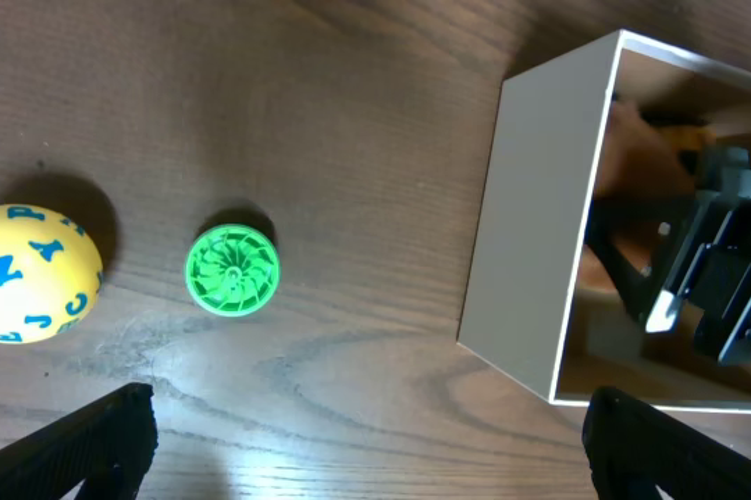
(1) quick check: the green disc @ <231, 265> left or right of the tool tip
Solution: left
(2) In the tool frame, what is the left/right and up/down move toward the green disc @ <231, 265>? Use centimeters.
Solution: 7.2 centimeters to the left and 4.5 centimeters down
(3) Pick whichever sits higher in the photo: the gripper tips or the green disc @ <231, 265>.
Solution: the green disc @ <231, 265>
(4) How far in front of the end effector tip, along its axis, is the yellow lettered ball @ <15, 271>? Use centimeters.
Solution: 9.4 centimeters
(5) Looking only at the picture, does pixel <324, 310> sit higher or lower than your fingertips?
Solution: higher
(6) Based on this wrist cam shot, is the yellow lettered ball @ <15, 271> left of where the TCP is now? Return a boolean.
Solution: true
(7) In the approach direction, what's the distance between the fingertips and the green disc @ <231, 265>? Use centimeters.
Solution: 14.9 centimeters
